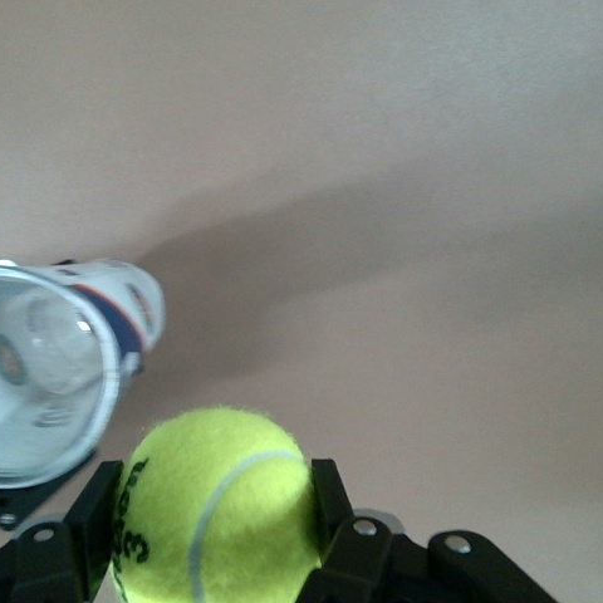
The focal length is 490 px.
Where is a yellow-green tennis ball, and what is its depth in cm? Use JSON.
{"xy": [214, 514], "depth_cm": 12.1}
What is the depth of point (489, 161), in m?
0.354
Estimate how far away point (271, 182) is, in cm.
37.4
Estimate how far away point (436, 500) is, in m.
0.439
